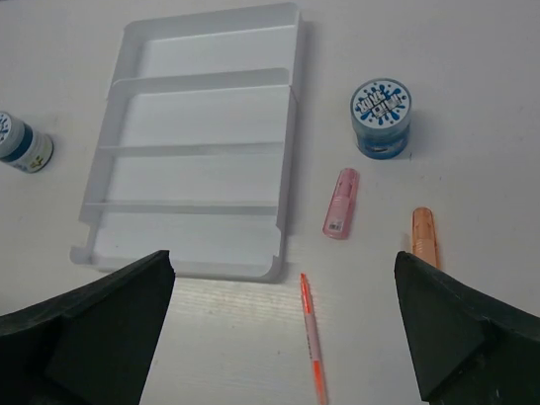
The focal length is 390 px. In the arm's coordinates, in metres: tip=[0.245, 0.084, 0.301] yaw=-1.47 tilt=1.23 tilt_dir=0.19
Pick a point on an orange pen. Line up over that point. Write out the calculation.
Orange pen: pixel (307, 300)
Going straight down, the gripper lands at: (359, 319)
Error right in the image ~ -0.055 m
Error up in the image ~ 0.021 m
Image right, in the arm's axes = (cos(yaw), sin(yaw)) = (cos(-1.47), sin(-1.47)) = (0.101, -0.995)
Image up, in the arm's axes = (-sin(yaw), cos(yaw)) = (0.995, 0.101)
Move = error right * image right + error up * image up = -0.055 * (0.101, -0.995) + 0.021 * (0.995, 0.101) = (0.015, 0.057) m
Target = tip + move = (0.245, 0.084) + (0.015, 0.057) = (0.260, 0.141) m
Distance to move = sqrt(0.015**2 + 0.057**2) = 0.059 m
Lined up to begin with (within 0.02 m)? 0.059 >= 0.02, so no
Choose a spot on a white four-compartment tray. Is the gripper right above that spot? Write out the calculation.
White four-compartment tray: pixel (188, 177)
Going straight down, the gripper lands at: (359, 319)
Error right in the image ~ -0.213 m
Error up in the image ~ 0.182 m
Image right, in the arm's axes = (cos(yaw), sin(yaw)) = (cos(-1.47), sin(-1.47)) = (0.101, -0.995)
Image up, in the arm's axes = (-sin(yaw), cos(yaw)) = (0.995, 0.101)
Move = error right * image right + error up * image up = -0.213 * (0.101, -0.995) + 0.182 * (0.995, 0.101) = (0.160, 0.230) m
Target = tip + move = (0.245, 0.084) + (0.160, 0.230) = (0.405, 0.314) m
Distance to move = sqrt(0.160**2 + 0.230**2) = 0.280 m
Lined up (within 0.02 m)? 0.280 >= 0.02, so no
